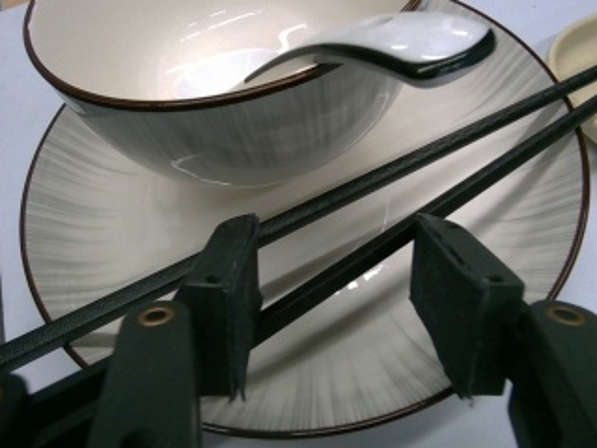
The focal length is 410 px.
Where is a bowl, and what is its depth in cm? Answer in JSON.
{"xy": [144, 60], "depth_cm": 14.5}
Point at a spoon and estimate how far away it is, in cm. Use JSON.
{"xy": [424, 47], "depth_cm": 6.2}
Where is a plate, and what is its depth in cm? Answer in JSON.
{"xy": [346, 372], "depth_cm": 11.0}
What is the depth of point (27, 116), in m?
0.204
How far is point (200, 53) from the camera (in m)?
0.156
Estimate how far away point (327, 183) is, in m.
0.152
